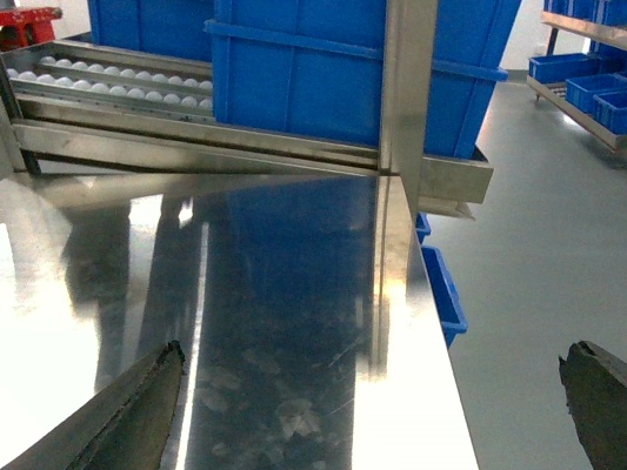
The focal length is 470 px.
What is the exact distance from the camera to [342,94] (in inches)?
30.70

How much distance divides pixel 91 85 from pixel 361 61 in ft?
2.003

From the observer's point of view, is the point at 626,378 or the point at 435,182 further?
the point at 435,182

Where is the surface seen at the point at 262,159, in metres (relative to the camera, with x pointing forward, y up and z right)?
(0.766, 0.122, -0.081)

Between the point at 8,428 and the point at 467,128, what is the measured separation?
2.380 ft

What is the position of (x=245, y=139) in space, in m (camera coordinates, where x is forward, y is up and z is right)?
(0.778, 0.156, -0.111)

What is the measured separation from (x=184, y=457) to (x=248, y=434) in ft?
0.146

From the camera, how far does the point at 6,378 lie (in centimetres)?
37.4

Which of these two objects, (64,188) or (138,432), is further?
(64,188)

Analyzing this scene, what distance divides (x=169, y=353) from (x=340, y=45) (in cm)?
71.0

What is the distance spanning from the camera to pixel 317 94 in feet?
2.573

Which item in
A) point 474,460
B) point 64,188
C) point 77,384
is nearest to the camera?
point 474,460

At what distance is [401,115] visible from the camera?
0.693 meters

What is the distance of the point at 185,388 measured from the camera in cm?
36.3

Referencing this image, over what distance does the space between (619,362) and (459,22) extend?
0.731 metres

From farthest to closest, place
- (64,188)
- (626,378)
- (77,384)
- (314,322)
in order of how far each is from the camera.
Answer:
(64,188) → (314,322) → (77,384) → (626,378)

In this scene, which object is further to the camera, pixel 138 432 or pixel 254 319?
pixel 254 319

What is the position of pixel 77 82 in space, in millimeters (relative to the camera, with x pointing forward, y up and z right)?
(972, 309, -478)

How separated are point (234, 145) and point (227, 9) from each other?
0.672ft

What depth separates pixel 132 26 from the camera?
3.898ft

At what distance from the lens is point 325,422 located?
33.2cm

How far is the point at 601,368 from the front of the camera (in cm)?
8.3

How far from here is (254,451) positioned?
0.313 meters
